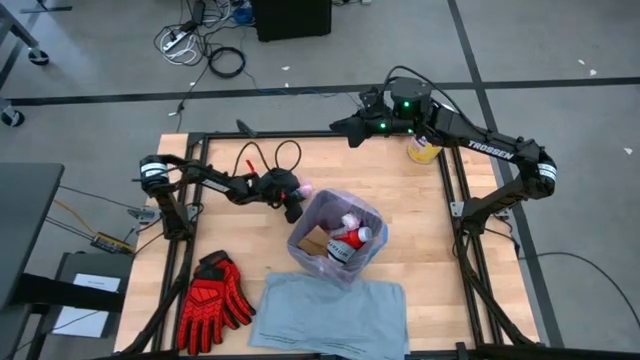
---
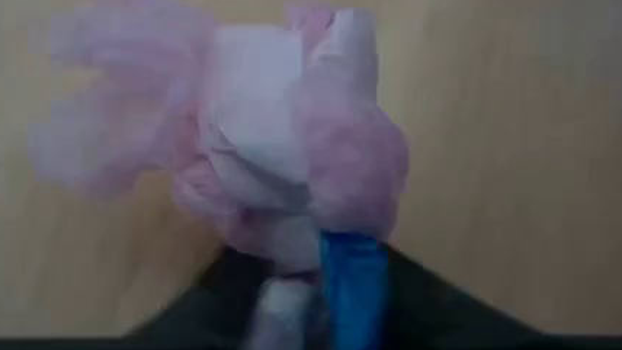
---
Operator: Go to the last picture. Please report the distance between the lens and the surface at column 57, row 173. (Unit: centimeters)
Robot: about 9.2 cm
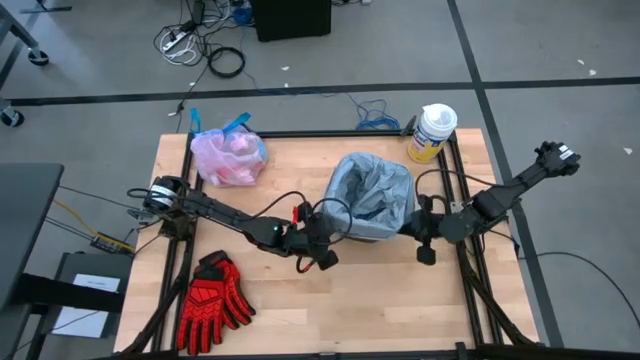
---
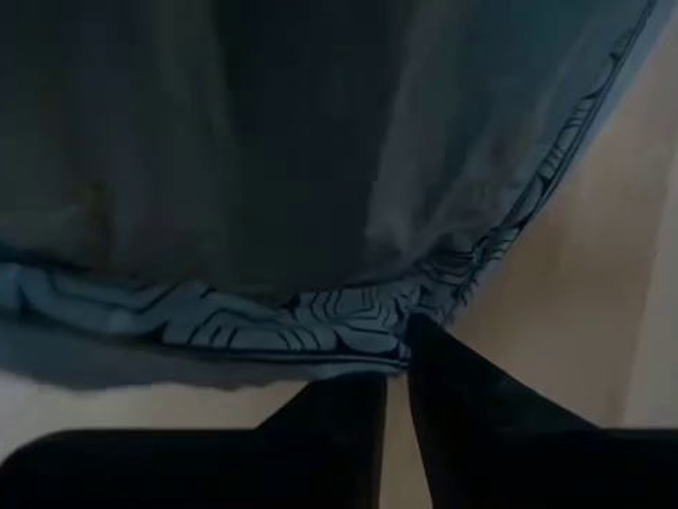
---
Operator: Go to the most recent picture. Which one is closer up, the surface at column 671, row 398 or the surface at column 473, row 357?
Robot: the surface at column 473, row 357
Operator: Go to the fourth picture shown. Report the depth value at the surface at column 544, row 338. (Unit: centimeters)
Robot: about 21.1 cm
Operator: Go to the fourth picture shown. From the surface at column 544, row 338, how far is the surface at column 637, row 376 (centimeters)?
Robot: about 4.2 cm
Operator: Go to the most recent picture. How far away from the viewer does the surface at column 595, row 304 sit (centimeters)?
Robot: about 21.5 cm
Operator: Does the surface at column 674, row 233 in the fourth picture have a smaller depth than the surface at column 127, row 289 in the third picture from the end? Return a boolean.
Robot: false
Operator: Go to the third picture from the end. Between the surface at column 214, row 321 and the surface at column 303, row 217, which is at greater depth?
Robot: the surface at column 303, row 217
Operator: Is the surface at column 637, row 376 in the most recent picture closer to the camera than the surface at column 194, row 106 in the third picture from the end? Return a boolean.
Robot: false
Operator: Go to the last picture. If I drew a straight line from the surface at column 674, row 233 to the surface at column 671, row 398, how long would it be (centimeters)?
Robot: about 8.7 cm
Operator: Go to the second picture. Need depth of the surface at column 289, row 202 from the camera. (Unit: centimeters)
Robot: about 8.5 cm
